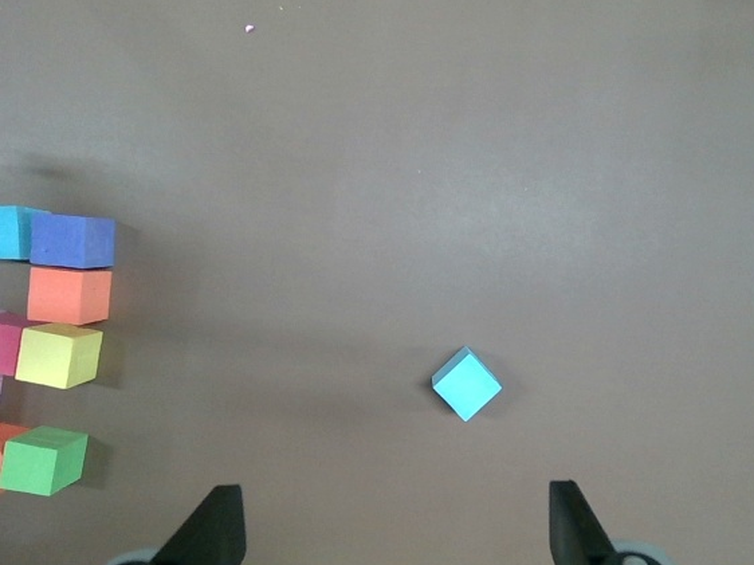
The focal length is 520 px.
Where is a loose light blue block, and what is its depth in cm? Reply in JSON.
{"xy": [466, 384], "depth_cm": 62.0}
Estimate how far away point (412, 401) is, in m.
0.680
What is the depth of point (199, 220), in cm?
65.3
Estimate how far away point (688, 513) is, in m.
0.702
